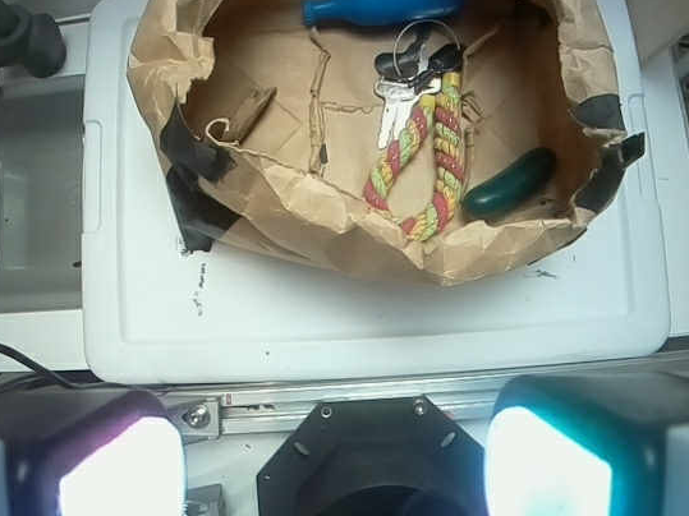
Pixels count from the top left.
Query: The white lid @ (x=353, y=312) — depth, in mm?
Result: 302 mm
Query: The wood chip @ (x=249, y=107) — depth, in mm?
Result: 304 mm
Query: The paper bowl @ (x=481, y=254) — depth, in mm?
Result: 212 mm
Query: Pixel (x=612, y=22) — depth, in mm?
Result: 327 mm
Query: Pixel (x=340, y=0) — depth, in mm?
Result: 294 mm
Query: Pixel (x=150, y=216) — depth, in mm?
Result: 303 mm
